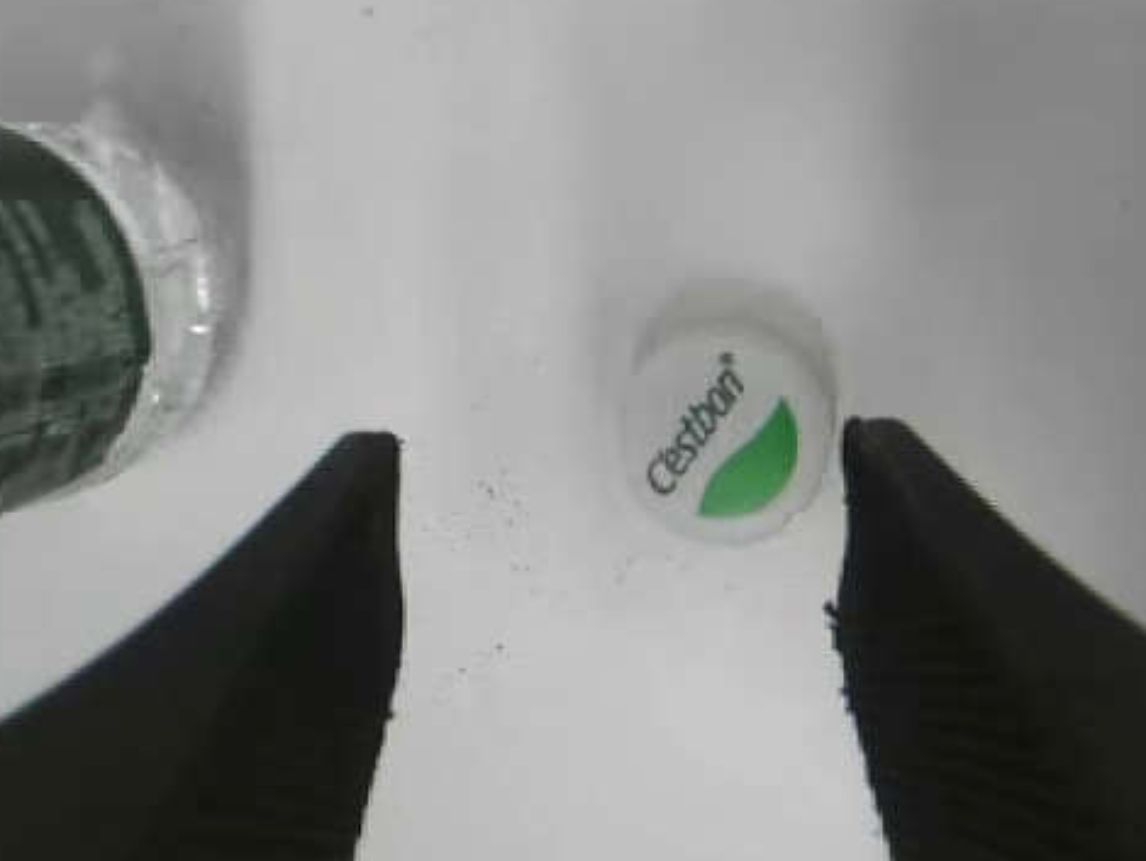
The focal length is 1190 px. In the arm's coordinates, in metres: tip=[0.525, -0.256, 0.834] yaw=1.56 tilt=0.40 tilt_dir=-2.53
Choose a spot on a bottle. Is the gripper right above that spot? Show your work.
Bottle: pixel (37, 306)
Going straight down, the gripper lands at: (696, 417)
Error right in the picture ≈ -0.077 m
Error up in the picture ≈ 0.018 m
Picture right, in the arm's axes = (cos(yaw), sin(yaw)) = (cos(1.56), sin(1.56)) = (0.011, 1.000)
Picture up, in the arm's axes = (-sin(yaw), cos(yaw)) = (-1.000, 0.011)
Move = error right × picture right + error up × picture up = -0.077 × (0.011, 1.000) + 0.018 × (-1.000, 0.011) = (-0.019, -0.077) m
Goal = tip + move = (0.525, -0.256) + (-0.019, -0.077) = (0.506, -0.333) m
Distance to move = √((-0.019)² + (-0.077)²) = 0.079 m
Lined up (within 0.02 m)? 0.079 ≥ 0.02, so no
